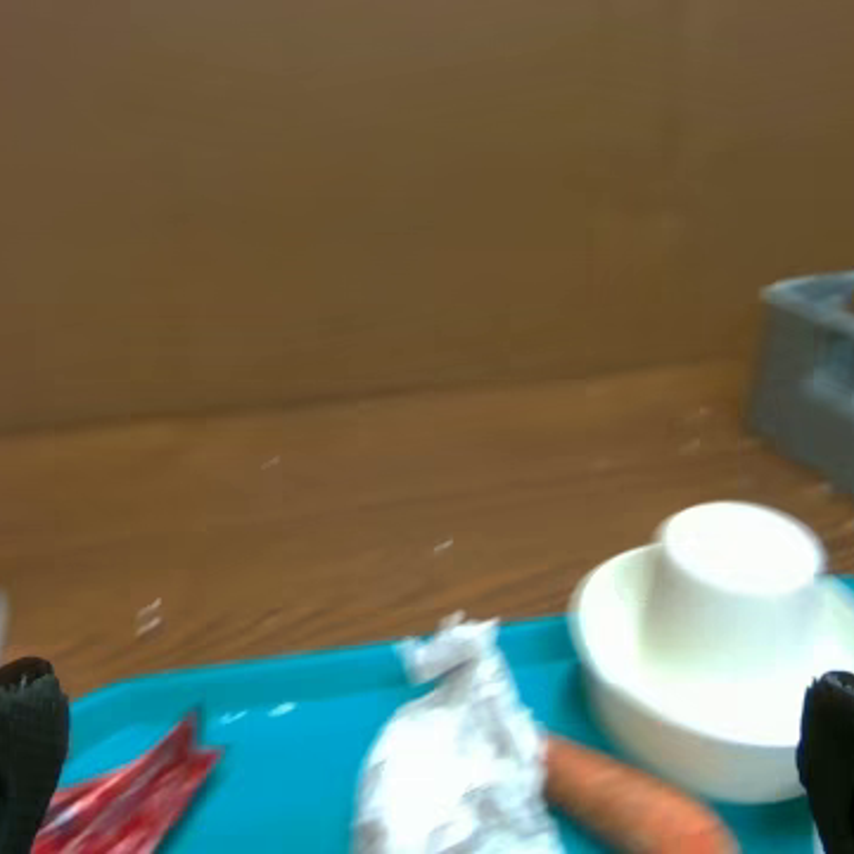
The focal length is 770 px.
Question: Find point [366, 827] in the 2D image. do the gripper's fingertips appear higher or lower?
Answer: Higher.

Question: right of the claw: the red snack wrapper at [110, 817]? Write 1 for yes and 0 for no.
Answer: 0

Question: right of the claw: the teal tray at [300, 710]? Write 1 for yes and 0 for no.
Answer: 0

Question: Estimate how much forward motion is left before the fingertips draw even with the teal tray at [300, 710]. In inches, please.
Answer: 6.9 in.

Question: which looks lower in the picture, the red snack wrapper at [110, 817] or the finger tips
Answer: The red snack wrapper at [110, 817].

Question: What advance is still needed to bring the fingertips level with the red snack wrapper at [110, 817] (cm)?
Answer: 10.7 cm.

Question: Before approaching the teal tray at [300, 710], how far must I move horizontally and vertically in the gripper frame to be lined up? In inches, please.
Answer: 2.3 in left, then 7.2 in down.

